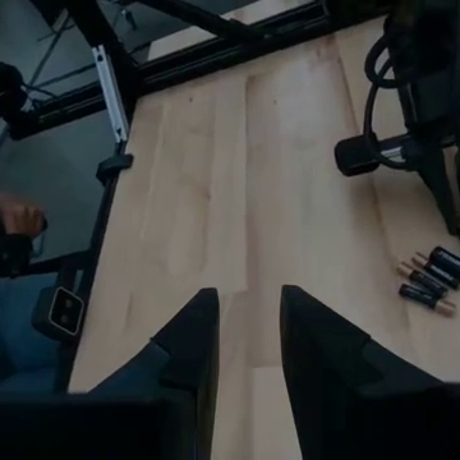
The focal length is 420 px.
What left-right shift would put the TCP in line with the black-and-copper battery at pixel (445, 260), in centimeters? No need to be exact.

Right 19 cm

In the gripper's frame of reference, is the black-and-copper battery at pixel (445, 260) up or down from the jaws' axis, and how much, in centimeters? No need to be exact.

Down 9 cm

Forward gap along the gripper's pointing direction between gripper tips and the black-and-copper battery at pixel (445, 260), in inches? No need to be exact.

8 in

